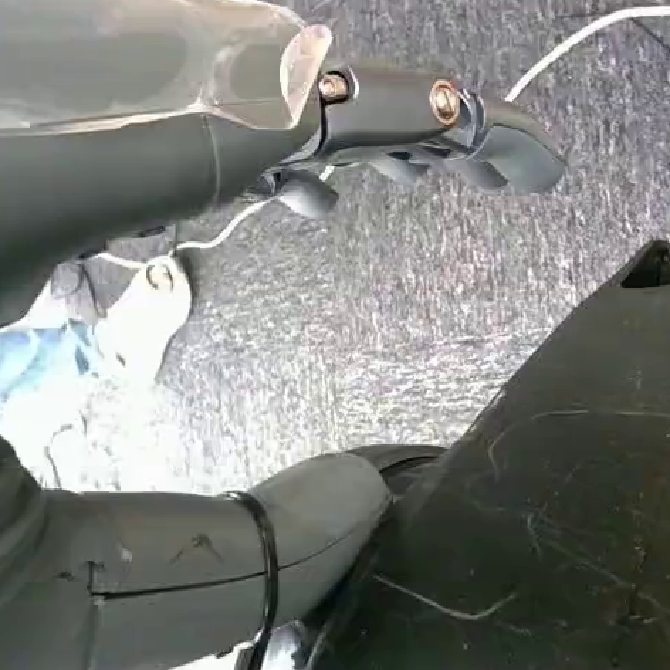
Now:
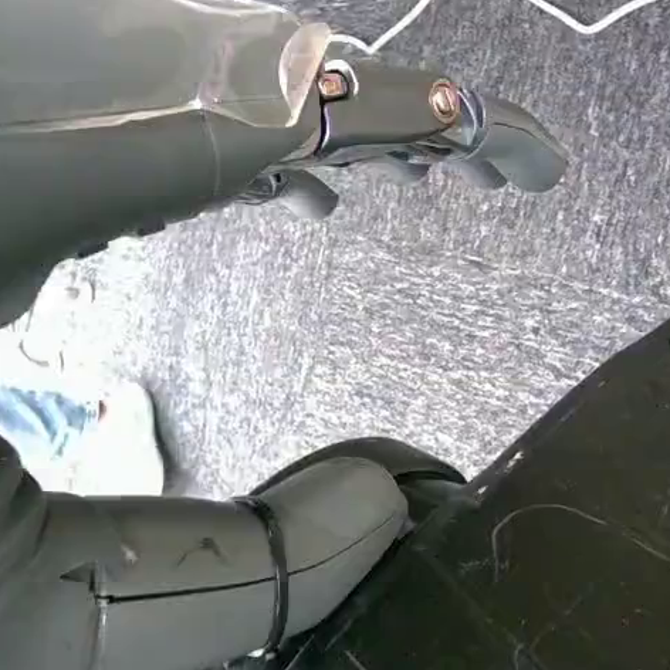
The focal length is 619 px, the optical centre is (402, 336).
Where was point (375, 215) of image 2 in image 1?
[363, 329]
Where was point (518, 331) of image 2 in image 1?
hidden
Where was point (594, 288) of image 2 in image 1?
hidden
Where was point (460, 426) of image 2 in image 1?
hidden
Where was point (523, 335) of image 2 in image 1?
hidden
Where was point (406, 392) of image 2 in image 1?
hidden
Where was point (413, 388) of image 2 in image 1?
hidden
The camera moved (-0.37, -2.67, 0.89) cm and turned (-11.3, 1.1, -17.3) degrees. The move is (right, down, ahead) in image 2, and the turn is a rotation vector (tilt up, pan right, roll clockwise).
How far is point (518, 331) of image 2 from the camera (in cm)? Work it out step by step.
Same point in image 1: hidden, so can't triangulate
Depth ~ 61.2 cm
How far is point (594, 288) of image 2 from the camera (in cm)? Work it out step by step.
Same point in image 1: hidden, so can't triangulate
Depth ~ 56.4 cm
